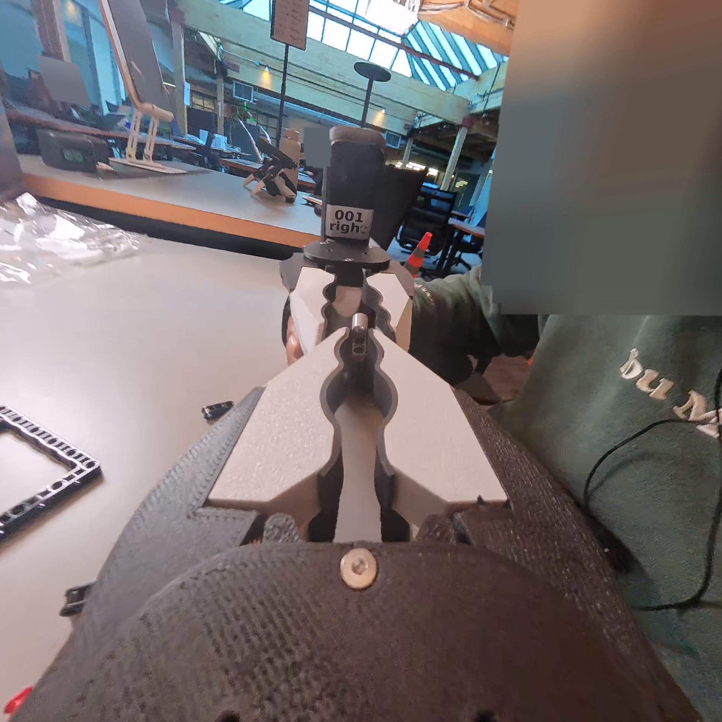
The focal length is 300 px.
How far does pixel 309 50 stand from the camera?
4.983m

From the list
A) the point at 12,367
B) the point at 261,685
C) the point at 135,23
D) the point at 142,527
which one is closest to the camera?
the point at 261,685

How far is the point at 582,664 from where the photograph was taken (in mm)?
41

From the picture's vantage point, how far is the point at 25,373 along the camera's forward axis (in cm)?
23.3

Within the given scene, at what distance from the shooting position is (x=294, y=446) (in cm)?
7.6

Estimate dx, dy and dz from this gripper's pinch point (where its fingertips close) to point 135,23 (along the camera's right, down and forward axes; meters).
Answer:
(-0.646, -0.953, 0.717)

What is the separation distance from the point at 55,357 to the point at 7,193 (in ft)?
1.354

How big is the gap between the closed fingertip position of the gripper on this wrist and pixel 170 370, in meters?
0.212

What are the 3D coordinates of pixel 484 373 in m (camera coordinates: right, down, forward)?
(0.801, 0.084, 1.959)

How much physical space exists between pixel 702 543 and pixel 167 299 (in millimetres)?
499

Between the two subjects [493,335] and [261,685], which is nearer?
[261,685]

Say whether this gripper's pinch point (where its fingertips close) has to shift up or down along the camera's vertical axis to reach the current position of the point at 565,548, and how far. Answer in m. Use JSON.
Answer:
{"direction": "down", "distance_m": 0.049}

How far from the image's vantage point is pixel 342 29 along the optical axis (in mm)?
4795

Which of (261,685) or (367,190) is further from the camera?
(367,190)

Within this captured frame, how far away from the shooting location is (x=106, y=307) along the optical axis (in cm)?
33.7

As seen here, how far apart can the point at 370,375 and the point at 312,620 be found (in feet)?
0.891

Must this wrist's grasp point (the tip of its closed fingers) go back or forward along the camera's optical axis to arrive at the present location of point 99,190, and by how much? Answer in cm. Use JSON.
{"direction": "forward", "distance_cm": 37.5}

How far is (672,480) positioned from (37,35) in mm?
6028

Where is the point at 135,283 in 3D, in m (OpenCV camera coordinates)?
(-0.298, -0.102, 0.400)

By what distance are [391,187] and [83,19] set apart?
5.681 m

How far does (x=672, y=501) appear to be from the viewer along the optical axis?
0.153 metres

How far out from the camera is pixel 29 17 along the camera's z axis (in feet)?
10.570

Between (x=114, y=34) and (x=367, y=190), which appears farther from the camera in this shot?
(x=114, y=34)

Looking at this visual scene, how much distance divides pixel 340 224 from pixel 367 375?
146 mm

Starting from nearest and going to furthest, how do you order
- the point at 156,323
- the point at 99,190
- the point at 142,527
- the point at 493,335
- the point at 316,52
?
the point at 142,527 → the point at 156,323 → the point at 493,335 → the point at 99,190 → the point at 316,52

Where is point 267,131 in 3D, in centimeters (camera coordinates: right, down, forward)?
(-153.1, -378.4, 498.4)

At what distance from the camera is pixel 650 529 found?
160 mm
